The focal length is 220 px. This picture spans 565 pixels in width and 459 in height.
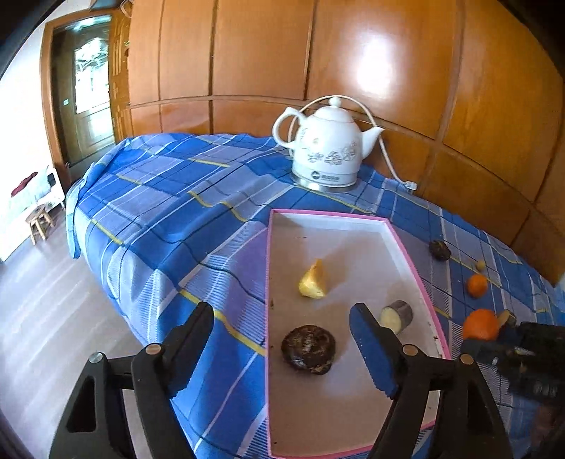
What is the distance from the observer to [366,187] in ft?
1.55

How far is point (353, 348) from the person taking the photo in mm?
193

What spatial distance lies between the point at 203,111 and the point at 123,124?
5.633ft

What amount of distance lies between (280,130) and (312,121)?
28.0cm

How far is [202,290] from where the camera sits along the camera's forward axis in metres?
0.23

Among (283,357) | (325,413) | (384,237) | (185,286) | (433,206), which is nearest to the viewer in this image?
(325,413)

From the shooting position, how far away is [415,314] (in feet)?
0.72

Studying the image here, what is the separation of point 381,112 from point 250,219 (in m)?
0.44

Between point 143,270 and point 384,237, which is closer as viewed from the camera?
point 143,270

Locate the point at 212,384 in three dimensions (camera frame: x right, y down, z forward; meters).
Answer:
(-0.061, 0.122, 0.157)

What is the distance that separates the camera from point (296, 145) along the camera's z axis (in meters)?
0.41

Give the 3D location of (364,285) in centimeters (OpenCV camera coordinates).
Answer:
(10.3, 4.9, 25.3)

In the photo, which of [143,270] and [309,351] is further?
[143,270]

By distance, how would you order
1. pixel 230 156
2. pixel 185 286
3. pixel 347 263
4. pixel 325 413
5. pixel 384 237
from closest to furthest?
pixel 325 413 < pixel 185 286 < pixel 347 263 < pixel 384 237 < pixel 230 156

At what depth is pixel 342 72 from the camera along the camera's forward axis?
41.4 cm

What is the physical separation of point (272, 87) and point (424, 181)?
51.7cm

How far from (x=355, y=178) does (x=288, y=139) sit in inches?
10.94

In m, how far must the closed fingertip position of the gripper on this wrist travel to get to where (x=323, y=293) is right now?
0.10

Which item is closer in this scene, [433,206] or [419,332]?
[419,332]

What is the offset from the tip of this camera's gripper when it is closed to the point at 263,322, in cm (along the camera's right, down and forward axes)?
(-1.7, 4.3, 8.2)

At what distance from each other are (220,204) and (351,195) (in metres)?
0.26

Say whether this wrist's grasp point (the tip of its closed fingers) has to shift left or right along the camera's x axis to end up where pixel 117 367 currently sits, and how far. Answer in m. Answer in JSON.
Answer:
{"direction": "left", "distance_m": 0.064}

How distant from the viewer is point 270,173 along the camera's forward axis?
0.46 metres

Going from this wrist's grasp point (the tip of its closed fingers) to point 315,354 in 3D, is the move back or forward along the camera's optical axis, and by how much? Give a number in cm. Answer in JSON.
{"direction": "forward", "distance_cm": 3.3}

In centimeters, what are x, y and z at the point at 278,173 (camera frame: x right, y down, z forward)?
(-0.5, -16.3, 46.8)

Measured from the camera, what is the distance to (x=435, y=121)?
36.9cm

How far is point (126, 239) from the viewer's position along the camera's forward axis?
0.28 m
